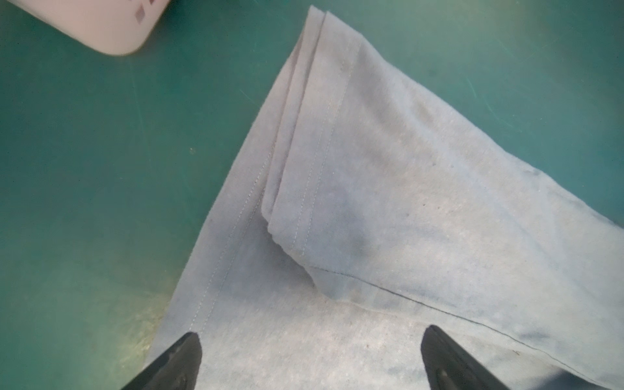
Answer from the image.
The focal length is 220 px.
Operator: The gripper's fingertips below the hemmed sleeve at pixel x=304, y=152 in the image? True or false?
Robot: True.
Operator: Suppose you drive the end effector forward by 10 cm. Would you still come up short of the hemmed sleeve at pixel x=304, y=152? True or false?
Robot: False.
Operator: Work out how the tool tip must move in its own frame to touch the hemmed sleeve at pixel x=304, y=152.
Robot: Left 0.1 cm, up 5.4 cm, forward 6.8 cm.
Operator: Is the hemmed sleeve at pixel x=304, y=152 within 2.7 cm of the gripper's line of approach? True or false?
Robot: False.
